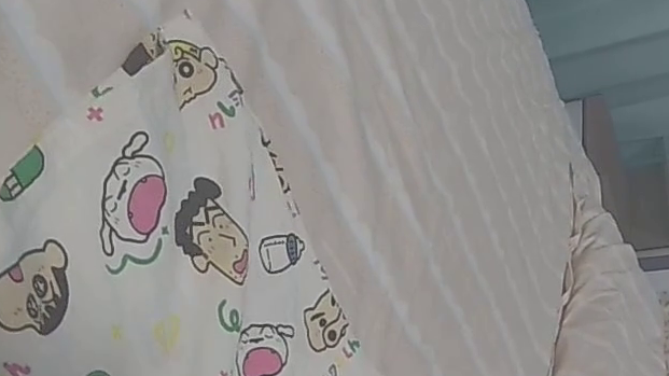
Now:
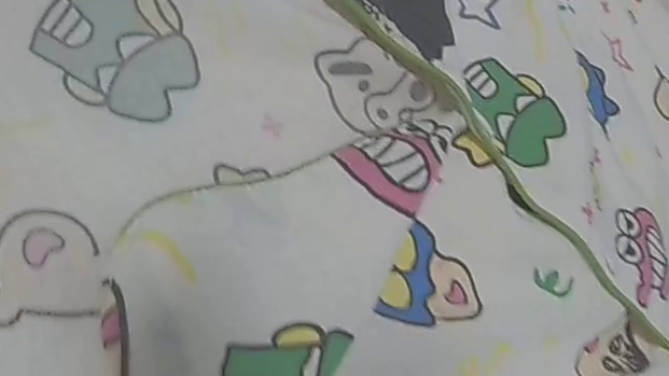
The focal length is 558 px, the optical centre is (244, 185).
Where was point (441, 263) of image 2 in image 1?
out of view
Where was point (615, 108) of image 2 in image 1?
out of view
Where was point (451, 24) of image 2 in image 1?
out of view
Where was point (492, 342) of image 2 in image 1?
out of view
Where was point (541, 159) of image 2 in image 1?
out of view
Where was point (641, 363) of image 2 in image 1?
out of view
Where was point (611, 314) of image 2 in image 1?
out of view
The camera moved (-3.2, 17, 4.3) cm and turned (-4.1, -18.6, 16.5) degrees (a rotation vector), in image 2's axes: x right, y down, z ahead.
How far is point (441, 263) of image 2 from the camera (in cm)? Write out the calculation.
Same point in image 1: out of view, so can't triangulate
Estimated depth ≈ 17.6 cm
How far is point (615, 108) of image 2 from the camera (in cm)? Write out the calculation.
Same point in image 1: out of view, so can't triangulate
Estimated depth ≈ 25.2 cm
